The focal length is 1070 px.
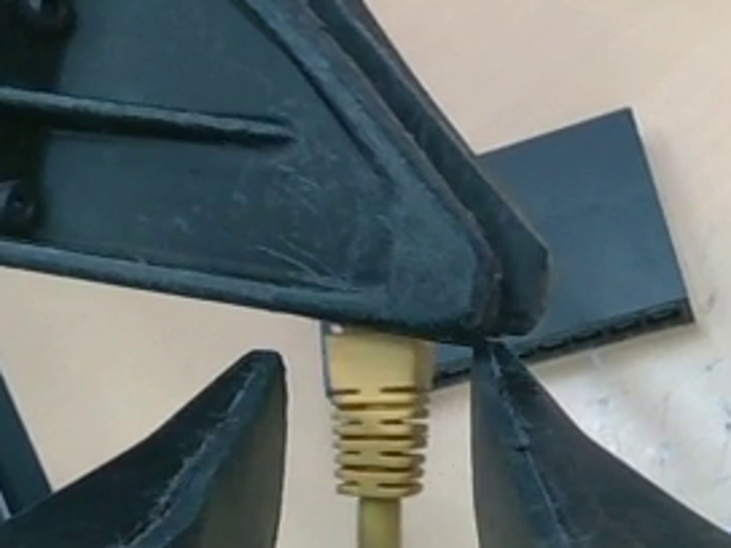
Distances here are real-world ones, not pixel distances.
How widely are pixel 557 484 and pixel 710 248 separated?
37.7 centimetres

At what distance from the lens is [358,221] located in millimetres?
139

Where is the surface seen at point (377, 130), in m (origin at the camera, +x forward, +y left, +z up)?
(0.139, -0.002, 0.019)

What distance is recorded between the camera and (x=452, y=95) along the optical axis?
1.771 feet

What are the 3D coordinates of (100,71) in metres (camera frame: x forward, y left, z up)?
(0.159, 0.039, 0.030)

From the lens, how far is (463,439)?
452mm

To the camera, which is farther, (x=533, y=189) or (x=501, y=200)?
(x=533, y=189)

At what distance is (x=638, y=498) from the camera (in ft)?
0.300

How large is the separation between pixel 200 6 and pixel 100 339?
426 mm

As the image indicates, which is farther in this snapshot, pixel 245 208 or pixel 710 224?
pixel 710 224

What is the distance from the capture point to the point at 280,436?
0.139 metres

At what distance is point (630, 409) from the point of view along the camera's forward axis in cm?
42.9

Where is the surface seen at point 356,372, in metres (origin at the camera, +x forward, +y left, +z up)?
(0.143, 0.001, -0.013)

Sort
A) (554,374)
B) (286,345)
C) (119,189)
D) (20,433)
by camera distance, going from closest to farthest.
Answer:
(119,189)
(554,374)
(286,345)
(20,433)

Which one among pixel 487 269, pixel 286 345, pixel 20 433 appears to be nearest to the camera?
pixel 487 269

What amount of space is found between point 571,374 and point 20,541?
1.244 feet

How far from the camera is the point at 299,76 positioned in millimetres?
144

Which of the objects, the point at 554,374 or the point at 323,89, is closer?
the point at 323,89

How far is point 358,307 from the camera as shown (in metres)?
0.138

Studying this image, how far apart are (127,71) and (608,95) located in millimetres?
381

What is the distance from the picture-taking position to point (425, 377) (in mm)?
144

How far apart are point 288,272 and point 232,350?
38.3cm

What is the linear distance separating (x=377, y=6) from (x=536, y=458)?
0.518m
